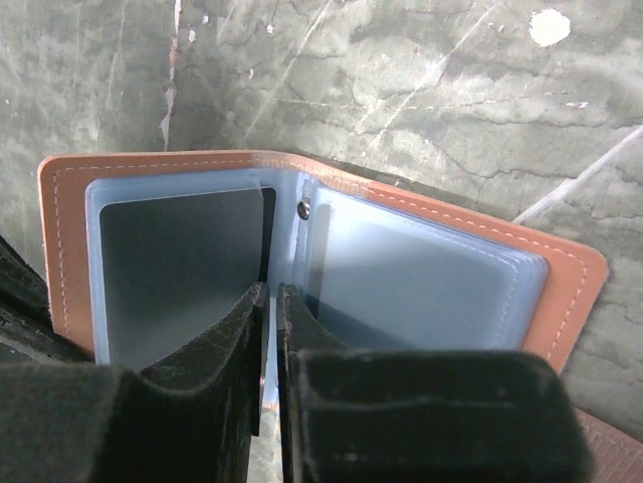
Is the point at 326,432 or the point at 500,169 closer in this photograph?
the point at 326,432

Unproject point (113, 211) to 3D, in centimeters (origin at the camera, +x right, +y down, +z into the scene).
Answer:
(-5.3, -0.8, 10.7)

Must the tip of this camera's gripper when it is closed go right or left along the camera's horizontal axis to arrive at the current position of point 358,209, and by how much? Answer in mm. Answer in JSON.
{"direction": "right", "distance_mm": 26}

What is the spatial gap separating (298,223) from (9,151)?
24.2cm

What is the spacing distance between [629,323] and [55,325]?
5.74 inches

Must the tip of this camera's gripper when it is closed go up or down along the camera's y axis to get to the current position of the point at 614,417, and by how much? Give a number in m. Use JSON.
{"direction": "down", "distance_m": 0.024}

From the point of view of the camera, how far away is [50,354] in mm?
119

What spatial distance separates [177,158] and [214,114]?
0.137 ft

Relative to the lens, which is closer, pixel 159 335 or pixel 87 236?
pixel 87 236

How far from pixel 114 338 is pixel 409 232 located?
0.289 ft

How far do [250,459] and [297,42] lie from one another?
0.580ft

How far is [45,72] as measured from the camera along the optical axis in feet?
0.698

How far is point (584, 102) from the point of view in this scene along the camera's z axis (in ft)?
0.309

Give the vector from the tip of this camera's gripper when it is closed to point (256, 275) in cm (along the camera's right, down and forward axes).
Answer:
(-0.6, -0.7, -0.2)

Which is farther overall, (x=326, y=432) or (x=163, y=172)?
(x=163, y=172)

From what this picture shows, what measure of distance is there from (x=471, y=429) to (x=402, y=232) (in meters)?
0.084

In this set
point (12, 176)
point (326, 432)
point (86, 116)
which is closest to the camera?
point (326, 432)

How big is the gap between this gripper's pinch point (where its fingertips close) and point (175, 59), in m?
0.094

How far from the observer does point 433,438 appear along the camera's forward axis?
1.21 inches

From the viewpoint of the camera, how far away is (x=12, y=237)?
30.6cm

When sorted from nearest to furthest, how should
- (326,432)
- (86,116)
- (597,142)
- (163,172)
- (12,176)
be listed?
(326,432), (597,142), (163,172), (86,116), (12,176)

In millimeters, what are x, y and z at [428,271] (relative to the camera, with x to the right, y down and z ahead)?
(26, 7, 111)

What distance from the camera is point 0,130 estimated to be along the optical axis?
0.266 metres

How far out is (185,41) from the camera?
0.152 metres

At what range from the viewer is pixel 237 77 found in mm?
143

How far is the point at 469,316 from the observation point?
0.349ft

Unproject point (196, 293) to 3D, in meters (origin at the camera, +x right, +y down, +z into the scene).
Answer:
(-0.039, 0.016, 0.134)
